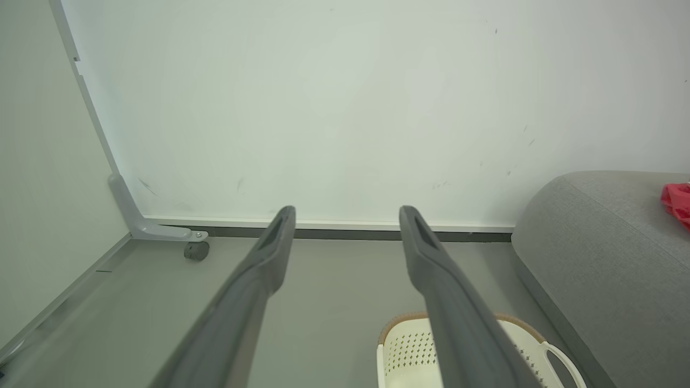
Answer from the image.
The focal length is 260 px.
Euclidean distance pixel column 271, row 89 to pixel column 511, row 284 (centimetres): 81.0
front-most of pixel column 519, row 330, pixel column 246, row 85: pixel column 519, row 330
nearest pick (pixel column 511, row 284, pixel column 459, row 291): pixel column 459, row 291
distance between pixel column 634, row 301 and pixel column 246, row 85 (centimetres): 84.4
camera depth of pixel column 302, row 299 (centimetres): 64.6
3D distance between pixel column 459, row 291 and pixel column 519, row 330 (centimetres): 51.9
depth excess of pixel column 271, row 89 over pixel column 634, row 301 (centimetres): 20.4
